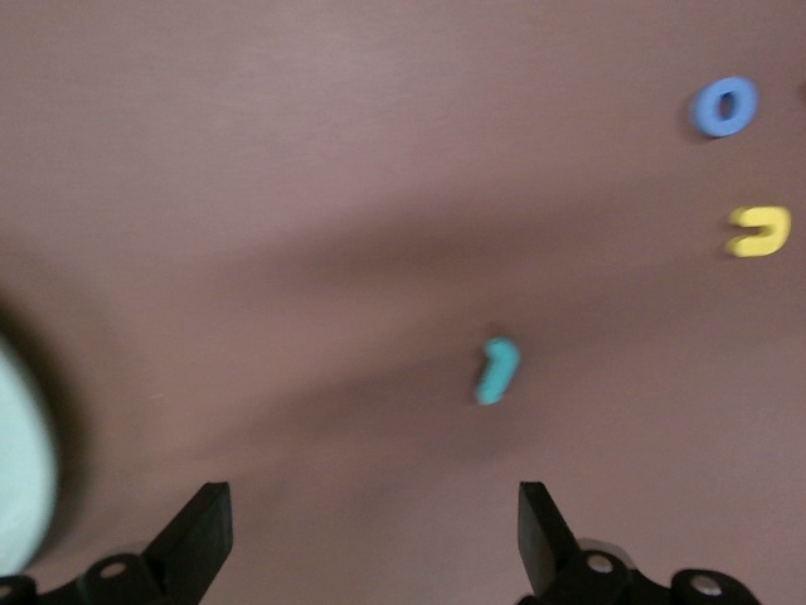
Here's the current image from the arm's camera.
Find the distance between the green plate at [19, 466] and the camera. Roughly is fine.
roughly 23 centimetres
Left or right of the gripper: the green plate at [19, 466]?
left
